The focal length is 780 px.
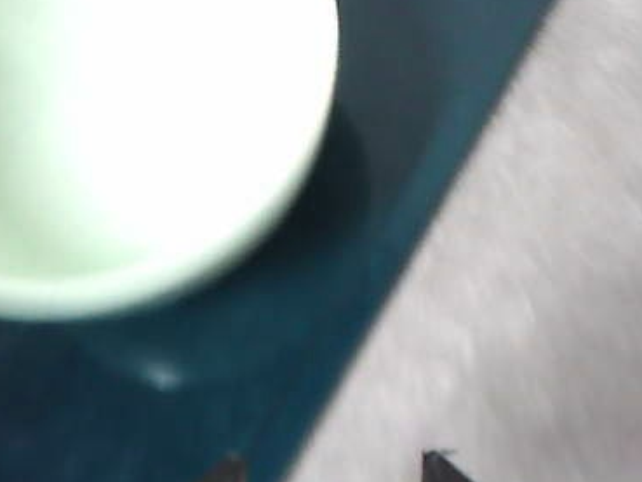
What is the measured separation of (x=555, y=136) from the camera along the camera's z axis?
0.243 m

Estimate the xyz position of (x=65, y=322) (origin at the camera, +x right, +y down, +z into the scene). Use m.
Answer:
(-0.078, 0.025, 0.241)

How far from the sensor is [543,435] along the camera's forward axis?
215mm

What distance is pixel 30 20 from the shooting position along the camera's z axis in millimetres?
242

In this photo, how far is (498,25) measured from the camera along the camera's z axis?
0.251 metres

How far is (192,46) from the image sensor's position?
0.247 metres

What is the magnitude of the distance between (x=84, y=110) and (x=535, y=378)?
161 millimetres

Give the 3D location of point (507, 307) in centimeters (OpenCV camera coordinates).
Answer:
(5.4, 1.9, 22.8)

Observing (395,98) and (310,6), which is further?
(395,98)

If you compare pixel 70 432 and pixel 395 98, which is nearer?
pixel 70 432

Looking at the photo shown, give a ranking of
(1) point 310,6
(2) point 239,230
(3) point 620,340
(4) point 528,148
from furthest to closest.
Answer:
(4) point 528,148 → (3) point 620,340 → (1) point 310,6 → (2) point 239,230

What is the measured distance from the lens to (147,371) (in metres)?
0.232

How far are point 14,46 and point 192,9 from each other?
0.179ft

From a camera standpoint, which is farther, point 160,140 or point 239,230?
point 160,140

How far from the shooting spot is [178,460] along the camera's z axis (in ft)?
0.728

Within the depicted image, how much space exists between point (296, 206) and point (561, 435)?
10.2 centimetres

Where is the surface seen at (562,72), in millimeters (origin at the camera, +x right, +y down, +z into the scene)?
(75, -52, 249)

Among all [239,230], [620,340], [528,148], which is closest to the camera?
[239,230]

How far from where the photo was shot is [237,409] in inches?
8.83

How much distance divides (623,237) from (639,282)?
0.014 meters

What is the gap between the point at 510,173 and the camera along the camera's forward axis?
24.1 centimetres

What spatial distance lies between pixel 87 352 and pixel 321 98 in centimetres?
10.9

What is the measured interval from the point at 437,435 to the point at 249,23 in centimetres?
12.9
